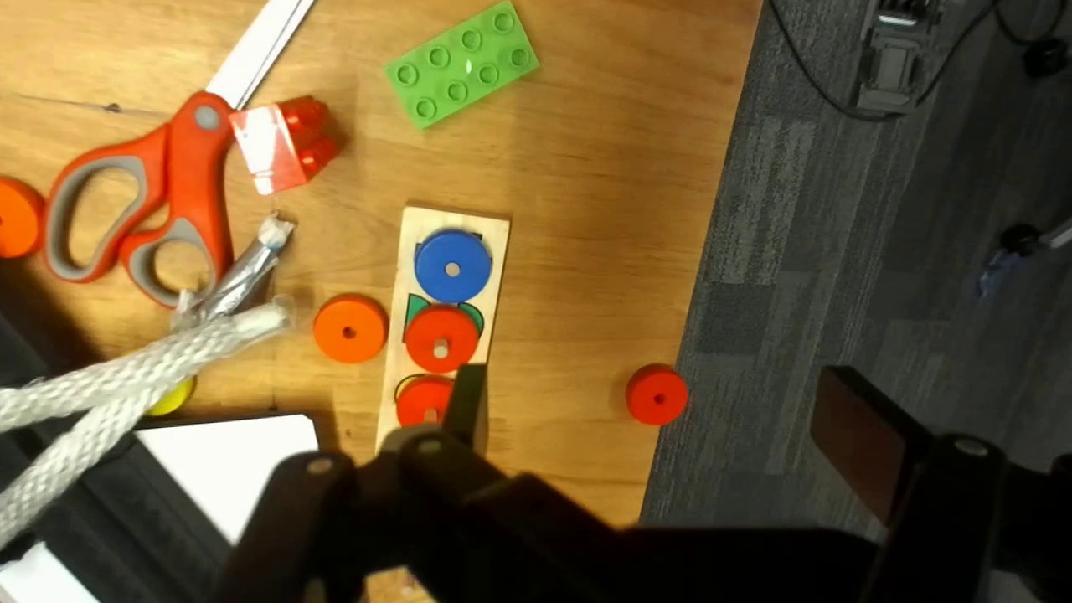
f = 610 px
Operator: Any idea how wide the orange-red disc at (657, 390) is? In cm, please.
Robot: I'd say 3.5 centimetres.
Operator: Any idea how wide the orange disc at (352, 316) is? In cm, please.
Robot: I'd say 3.8 centimetres.
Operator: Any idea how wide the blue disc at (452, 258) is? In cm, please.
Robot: I'd say 3.8 centimetres.
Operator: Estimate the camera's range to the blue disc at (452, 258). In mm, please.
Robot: 304 millimetres or so.
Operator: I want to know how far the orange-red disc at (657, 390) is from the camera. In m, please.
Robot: The camera is 0.363 metres from the orange-red disc at (657, 390).
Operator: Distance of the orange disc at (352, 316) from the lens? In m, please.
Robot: 0.321 metres or so.
